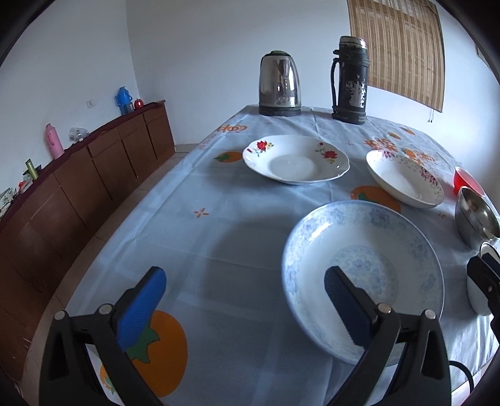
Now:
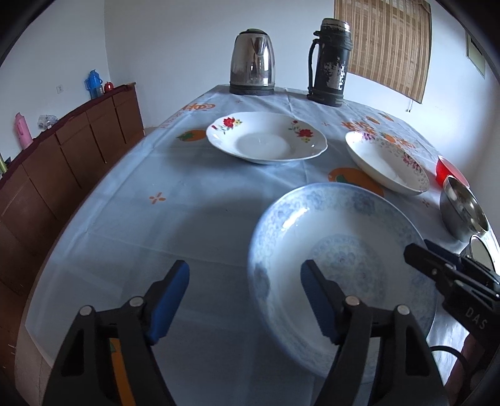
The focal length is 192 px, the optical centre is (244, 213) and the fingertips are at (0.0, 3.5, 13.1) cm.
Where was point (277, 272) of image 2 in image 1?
[304, 274]
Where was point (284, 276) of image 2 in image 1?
[310, 278]
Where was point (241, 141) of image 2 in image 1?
[273, 162]
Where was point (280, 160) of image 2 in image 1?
[308, 181]
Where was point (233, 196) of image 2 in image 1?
[268, 212]
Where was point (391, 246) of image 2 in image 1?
[403, 255]
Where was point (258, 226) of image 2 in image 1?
[289, 237]
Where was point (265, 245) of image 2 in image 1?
[295, 252]
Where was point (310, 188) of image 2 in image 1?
[333, 205]
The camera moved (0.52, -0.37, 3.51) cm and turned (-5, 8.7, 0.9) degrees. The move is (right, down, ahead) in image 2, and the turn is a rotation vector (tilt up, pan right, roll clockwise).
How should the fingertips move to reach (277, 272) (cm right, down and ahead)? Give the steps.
Match in image 1: (304, 274)
Lens distortion: too large to triangulate
Depth ≈ 13.8 cm
Right of the camera ≈ 2.5 cm
Down from the camera ≈ 4.4 cm
From the fingertips = (right, down, depth) - fingertips = (2.5, 4.4, 13.8) - (0.0, 3.5, 13.1) = (2.5, 0.9, 0.7) cm
Between the fingers? maybe
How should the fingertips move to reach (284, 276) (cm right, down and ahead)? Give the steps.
Match in image 1: (310, 278)
Lens distortion: too large to triangulate
Depth ≈ 13.8 cm
Right of the camera ≈ 3.1 cm
Down from the camera ≈ 4.8 cm
From the fingertips = (right, down, depth) - fingertips = (3.1, 4.8, 13.8) - (0.0, 3.5, 13.1) = (3.1, 1.3, 0.7) cm
Between the fingers? maybe
